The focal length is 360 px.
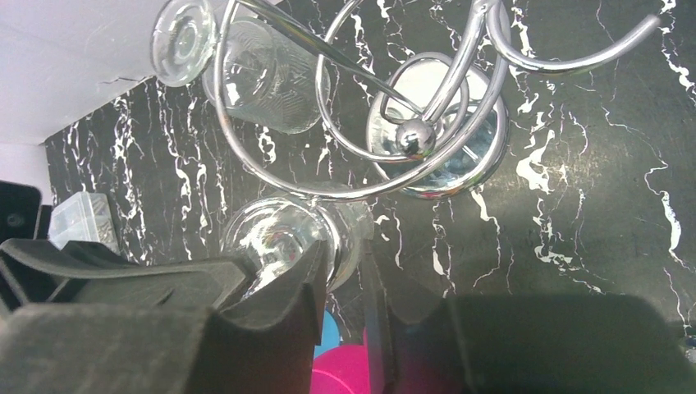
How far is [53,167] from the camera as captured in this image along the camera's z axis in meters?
0.72

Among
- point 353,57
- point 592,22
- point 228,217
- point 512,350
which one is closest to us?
point 512,350

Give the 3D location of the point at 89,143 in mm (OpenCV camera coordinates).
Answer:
(-487, -108, 663)

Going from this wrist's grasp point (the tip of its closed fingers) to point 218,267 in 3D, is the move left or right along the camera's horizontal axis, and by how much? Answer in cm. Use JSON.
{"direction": "left", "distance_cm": 5.1}

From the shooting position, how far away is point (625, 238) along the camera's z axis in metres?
0.30

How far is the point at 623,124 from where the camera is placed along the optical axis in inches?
11.90

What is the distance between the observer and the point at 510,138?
34.2 centimetres

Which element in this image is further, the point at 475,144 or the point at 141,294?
the point at 475,144

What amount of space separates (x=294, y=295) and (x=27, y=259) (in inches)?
6.24

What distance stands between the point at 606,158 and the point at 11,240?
416 millimetres

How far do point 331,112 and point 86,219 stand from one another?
0.48 metres

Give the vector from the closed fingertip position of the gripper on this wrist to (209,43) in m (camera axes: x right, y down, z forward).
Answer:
(-0.068, -0.104, 0.044)

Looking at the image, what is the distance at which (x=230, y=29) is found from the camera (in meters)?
0.20

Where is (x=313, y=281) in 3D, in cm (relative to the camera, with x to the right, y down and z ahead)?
(-1.1, 2.4, 10.8)

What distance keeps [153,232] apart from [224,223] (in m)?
0.16

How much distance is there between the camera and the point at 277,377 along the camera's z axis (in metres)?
0.06

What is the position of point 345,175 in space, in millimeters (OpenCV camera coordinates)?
(-4, -30, 423)

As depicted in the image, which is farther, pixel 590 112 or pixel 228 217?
pixel 228 217

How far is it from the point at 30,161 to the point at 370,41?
799 millimetres

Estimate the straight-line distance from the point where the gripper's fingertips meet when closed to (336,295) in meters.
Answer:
0.30

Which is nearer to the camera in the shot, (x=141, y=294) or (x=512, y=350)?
(x=512, y=350)

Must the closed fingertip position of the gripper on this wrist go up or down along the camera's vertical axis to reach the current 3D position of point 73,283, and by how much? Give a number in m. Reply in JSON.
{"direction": "down", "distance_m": 0.021}

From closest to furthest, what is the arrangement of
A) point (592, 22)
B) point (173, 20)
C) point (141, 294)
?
1. point (141, 294)
2. point (173, 20)
3. point (592, 22)

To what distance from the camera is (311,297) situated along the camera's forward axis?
0.355 ft

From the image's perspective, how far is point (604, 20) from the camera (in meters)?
0.31

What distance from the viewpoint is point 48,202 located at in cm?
73.5

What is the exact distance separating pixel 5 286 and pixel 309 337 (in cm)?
15.6
